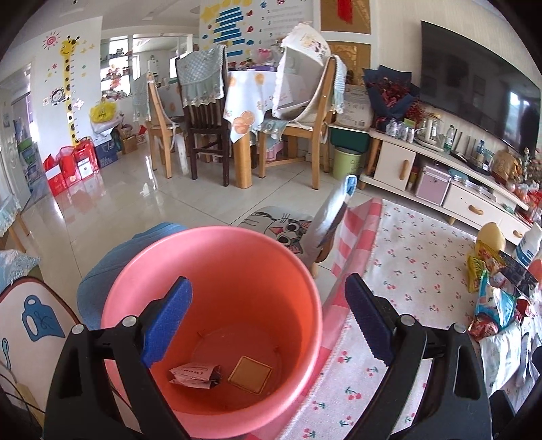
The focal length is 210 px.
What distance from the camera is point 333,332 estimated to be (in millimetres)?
190

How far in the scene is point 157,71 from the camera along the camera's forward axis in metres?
3.60

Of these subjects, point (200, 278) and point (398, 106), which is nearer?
point (200, 278)

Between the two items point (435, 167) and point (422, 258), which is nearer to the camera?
point (422, 258)

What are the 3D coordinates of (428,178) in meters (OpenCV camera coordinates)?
(1.034, -0.277, 1.021)

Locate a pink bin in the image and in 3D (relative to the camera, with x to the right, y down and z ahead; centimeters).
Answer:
(217, 271), at (-6.8, 6.7, 26.9)

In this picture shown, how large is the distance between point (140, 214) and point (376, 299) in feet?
4.75

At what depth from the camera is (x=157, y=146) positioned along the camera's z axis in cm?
174.5

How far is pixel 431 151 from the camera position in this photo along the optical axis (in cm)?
97.5

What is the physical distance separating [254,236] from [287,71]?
1.30 metres

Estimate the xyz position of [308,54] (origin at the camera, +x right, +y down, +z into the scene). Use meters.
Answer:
(0.217, -0.900, 0.837)

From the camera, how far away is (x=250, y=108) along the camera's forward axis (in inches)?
42.18

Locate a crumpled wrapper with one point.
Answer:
[195, 374]

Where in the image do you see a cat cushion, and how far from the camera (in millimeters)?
[281,230], 629 millimeters

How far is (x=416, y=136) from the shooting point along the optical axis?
3.499ft

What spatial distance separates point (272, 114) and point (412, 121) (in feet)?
3.22

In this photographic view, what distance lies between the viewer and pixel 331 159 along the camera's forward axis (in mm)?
1567

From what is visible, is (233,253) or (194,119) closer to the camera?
(233,253)

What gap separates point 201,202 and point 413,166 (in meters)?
1.45

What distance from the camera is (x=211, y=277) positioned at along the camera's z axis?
272mm

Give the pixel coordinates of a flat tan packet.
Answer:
(250,374)
